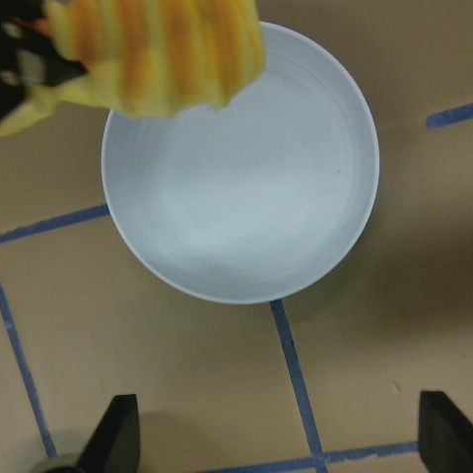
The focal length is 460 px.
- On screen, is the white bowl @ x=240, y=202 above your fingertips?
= yes
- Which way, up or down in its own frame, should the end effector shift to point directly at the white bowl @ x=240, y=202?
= up
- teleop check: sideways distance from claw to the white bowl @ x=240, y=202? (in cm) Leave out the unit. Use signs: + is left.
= +1.3
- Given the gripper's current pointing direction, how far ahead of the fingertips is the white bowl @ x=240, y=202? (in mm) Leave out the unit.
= 196
